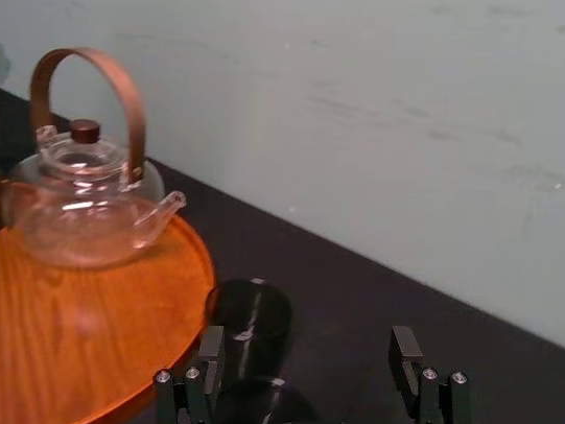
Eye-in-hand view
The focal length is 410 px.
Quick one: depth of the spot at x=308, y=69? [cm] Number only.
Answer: 47
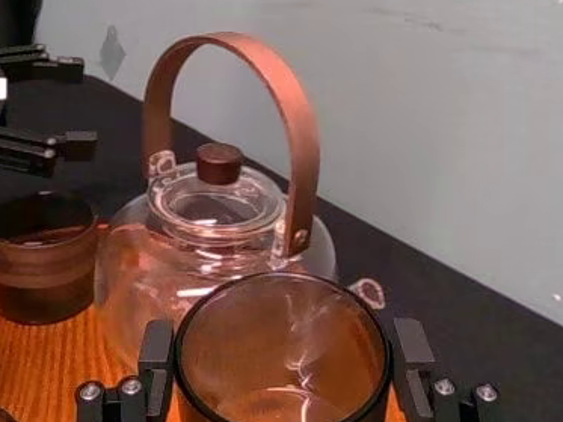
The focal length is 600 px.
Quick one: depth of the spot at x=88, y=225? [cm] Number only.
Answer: 37
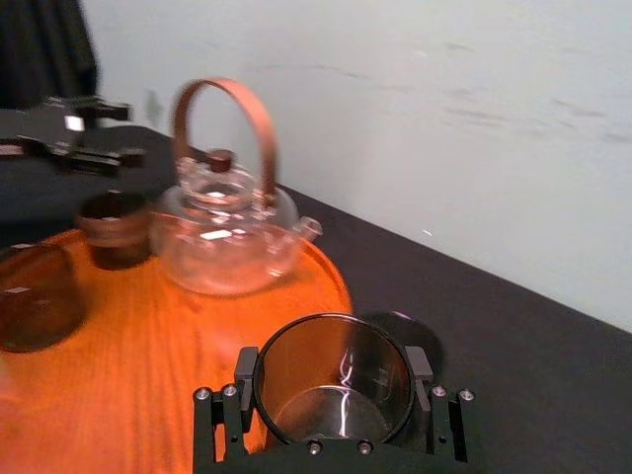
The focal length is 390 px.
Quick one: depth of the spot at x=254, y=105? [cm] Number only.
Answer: 31
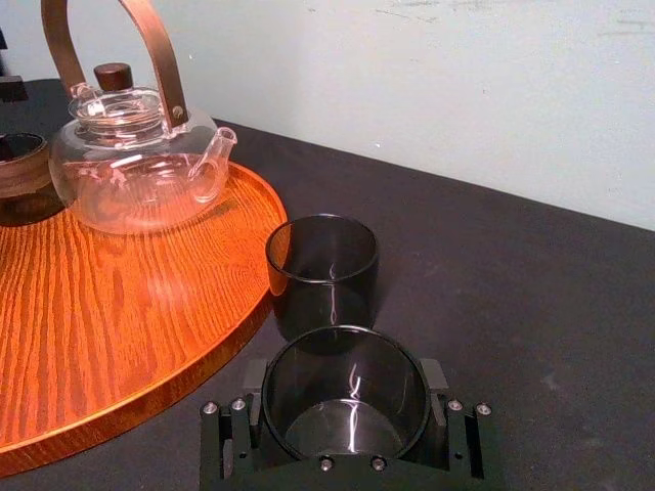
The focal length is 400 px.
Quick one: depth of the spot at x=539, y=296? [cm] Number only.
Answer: 28
